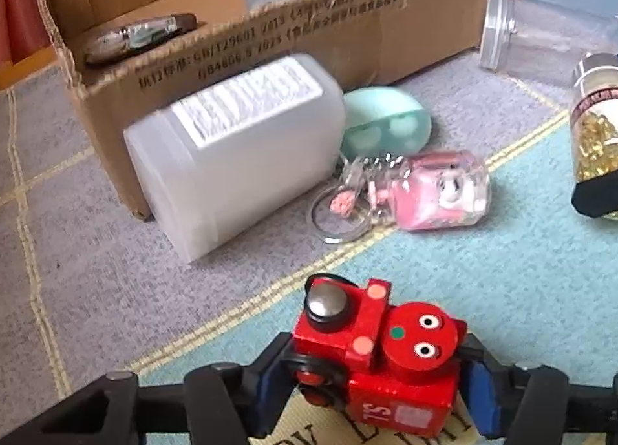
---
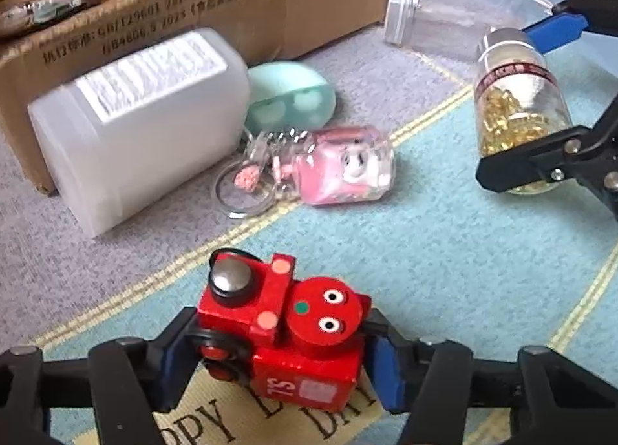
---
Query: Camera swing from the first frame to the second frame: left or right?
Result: right
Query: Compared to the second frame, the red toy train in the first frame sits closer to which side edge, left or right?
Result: right
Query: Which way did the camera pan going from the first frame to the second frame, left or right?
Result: right
